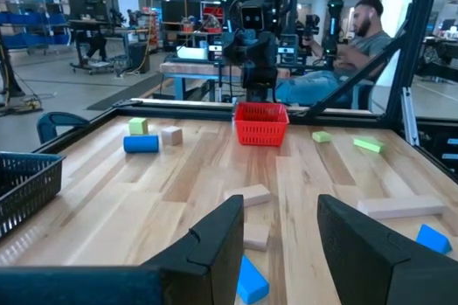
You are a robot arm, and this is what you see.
(1) left or right of the jaws: the blue block @ column 430, row 237
Solution: right
(2) how much further does the gripper need to advance to be level with the blue block @ column 430, row 237
I need it in centimeters. No need to be exact.
Solution: around 19 centimeters
(3) In the eye-in-hand camera, how far vertically is the blue block @ column 430, row 237 from the gripper's approach line (centimeters)? No need to be exact.
Solution: 14 centimeters down
